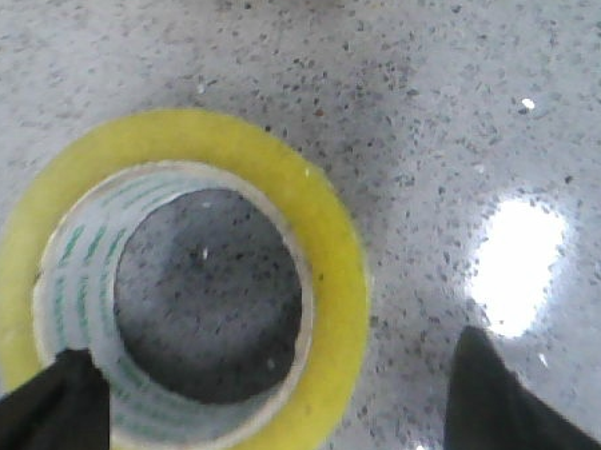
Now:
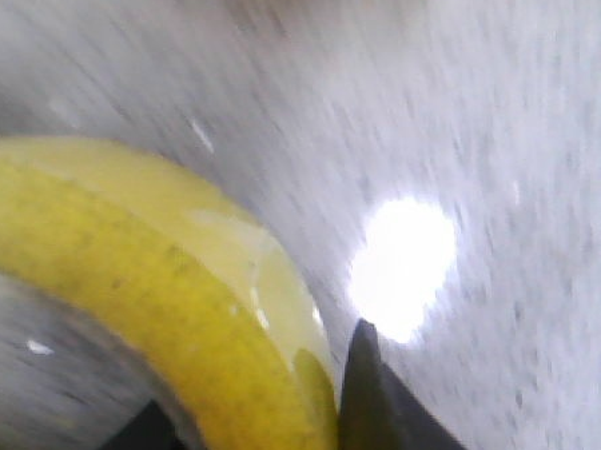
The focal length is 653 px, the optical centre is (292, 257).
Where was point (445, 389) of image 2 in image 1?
[390, 257]
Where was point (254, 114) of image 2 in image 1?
[232, 66]
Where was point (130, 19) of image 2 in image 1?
[142, 11]
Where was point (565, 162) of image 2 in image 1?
[469, 72]
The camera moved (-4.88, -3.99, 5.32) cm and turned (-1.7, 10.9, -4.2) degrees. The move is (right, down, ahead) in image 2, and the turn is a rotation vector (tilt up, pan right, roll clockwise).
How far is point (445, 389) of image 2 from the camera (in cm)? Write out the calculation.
Same point in image 1: (390, 257)
Lens distortion: small
With the camera's turn undone = (390, 257) rotated by (1.7, -10.9, 4.2) degrees = (266, 240)
Shift in x = 266 − 445 = -179 px
Pixels from centre = 266 − 292 = -26 px
Depth = (focal length × move right − pixels from centre × move ahead) ÷ shift = (653 × (-4.88) − (-26) × 5.32) ÷ (-179) = (-3186.64 − (-138.32)) ÷ (-179) = -3048.32 ÷ (-179) = 17.0 cm
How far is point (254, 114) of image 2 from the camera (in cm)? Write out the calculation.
Same point in image 1: (232, 66)
Lens distortion: small
With the camera's turn undone = (232, 66) rotated by (1.7, -10.9, 4.2) degrees = (118, 29)
Shift in x = 118 − 254 = -136 px
Pixels from centre = 118 − 292 = -174 px
Depth = (focal length × move right − pixels from centre × move ahead) ÷ shift = (653 × (-4.88) − (-174) × 5.32) ÷ (-136) = (-3186.64 − (-925.68)) ÷ (-136) = -2260.96 ÷ (-136) = 16.6 cm
